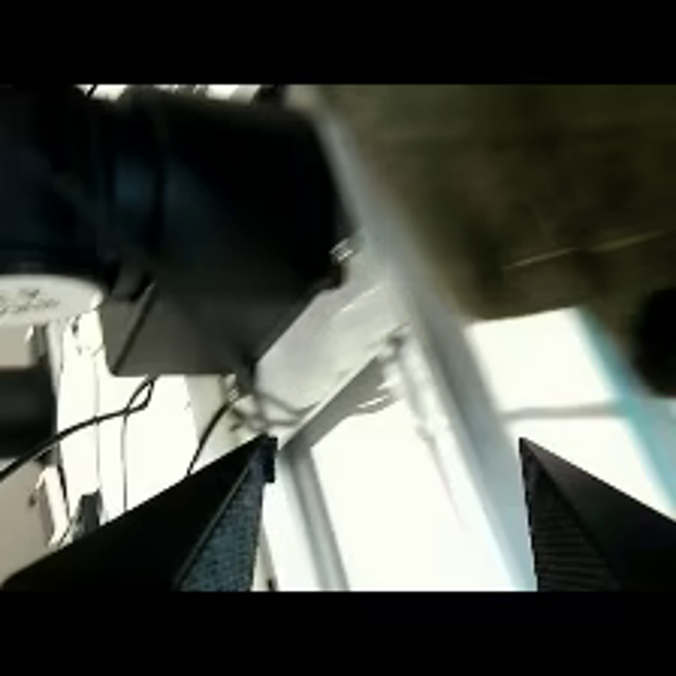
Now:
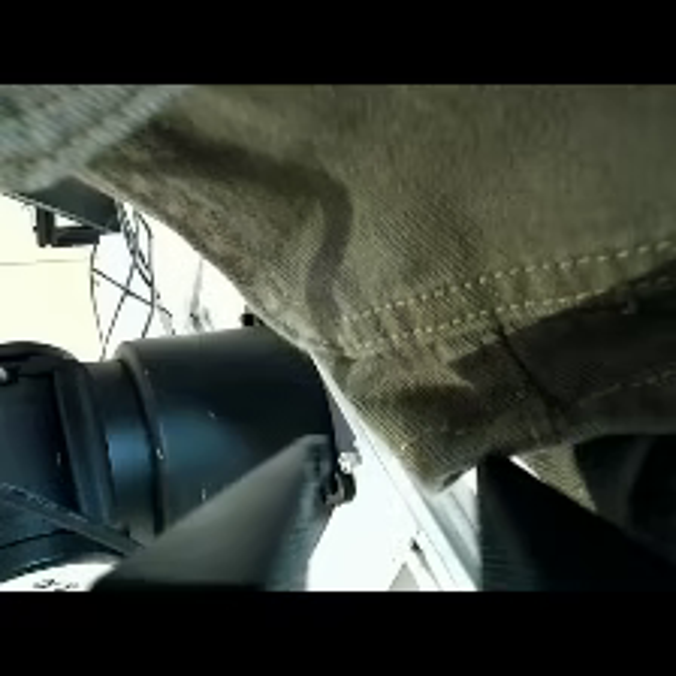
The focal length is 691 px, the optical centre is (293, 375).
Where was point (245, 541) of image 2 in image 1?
on the gripper
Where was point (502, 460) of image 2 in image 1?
on the gripper
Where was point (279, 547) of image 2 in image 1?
on the gripper
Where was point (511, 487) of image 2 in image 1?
on the gripper
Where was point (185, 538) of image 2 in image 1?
on the gripper
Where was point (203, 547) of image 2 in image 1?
on the gripper
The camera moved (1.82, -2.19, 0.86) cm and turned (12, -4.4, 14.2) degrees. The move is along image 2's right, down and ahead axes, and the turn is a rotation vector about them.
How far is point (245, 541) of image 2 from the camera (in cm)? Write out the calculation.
Match in image 1: it moves with the camera, so can't triangulate
Depth by eye: about 11.3 cm
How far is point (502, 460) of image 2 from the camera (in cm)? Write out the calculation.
Match in image 1: it moves with the camera, so can't triangulate
Depth by eye: about 14.5 cm
